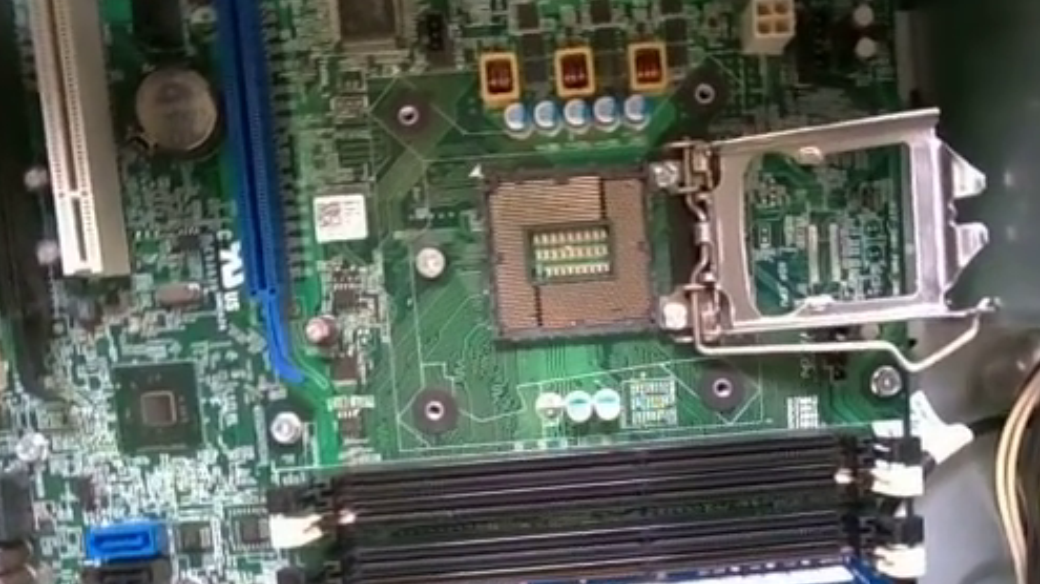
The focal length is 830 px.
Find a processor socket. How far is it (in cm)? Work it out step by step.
Position in the image: (570, 259)
Edge pixels: (564, 174), (575, 331)
Apparent span = √((575 - 564)² + (331 - 174)²) = 157 px
Actual span ≈ 4.0 cm
Distance = focal length · actual span / apparent span = 830 · 4.0 / 157 = 21.1 cm
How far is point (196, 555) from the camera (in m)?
0.220
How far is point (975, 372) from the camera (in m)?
0.228
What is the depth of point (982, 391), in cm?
22.8
